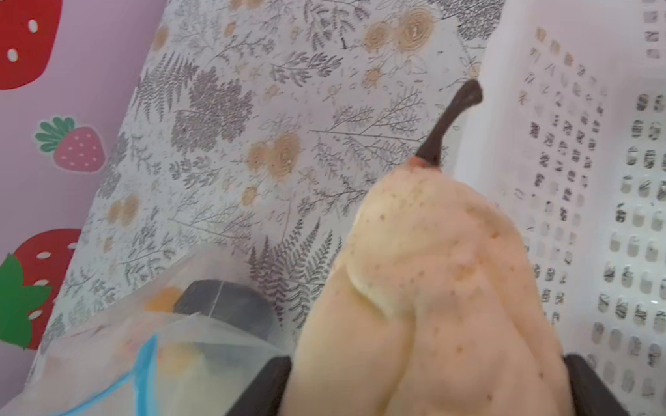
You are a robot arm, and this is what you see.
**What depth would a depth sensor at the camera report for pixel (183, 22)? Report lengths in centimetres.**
65.5 centimeters

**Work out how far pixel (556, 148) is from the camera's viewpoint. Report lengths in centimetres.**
20.9 centimeters

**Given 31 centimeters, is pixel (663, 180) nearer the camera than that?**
yes

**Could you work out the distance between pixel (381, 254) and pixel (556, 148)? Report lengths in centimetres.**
16.9 centimeters

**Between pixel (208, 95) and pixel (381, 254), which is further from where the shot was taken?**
pixel (208, 95)

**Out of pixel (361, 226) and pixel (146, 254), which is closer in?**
pixel (361, 226)

